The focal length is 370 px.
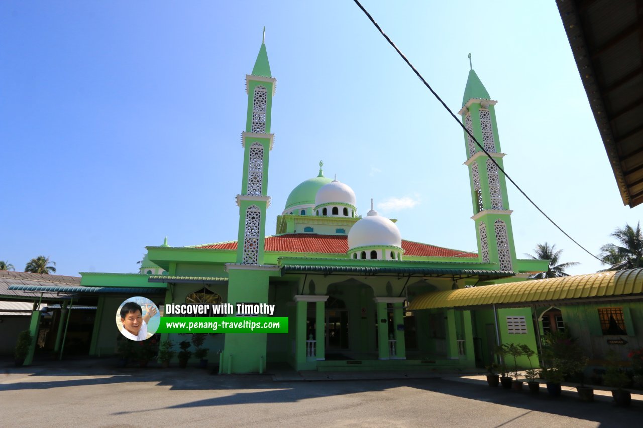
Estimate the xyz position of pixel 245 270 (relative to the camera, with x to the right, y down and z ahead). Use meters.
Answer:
(-2.87, 2.14, 14.09)

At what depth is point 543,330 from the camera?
25578mm

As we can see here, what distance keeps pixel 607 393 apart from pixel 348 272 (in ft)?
26.5

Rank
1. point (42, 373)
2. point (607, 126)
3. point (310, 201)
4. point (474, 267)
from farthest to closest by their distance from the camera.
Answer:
point (310, 201) > point (474, 267) > point (42, 373) > point (607, 126)

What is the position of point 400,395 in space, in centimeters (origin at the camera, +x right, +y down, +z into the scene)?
(201, 465, 954)

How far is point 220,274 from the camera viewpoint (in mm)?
18156

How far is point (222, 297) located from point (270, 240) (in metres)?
4.76

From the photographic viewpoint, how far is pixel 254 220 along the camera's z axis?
1502 centimetres

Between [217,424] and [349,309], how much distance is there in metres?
11.8

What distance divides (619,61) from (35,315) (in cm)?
1978

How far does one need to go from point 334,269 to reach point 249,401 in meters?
5.90

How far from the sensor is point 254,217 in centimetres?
1507

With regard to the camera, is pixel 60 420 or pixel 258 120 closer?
pixel 60 420

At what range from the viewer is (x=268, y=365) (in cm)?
1549

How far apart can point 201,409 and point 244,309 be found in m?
5.83

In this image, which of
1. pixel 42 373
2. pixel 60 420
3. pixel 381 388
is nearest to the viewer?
pixel 60 420

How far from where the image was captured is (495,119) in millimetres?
19062

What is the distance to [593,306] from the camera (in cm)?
1194

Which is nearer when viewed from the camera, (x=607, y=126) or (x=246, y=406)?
(x=607, y=126)

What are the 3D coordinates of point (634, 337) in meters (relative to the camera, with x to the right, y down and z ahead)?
(9.25, 3.65, 11.02)

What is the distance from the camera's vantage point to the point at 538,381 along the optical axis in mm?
10953

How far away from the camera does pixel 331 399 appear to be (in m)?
8.98

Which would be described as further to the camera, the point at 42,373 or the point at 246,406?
the point at 42,373
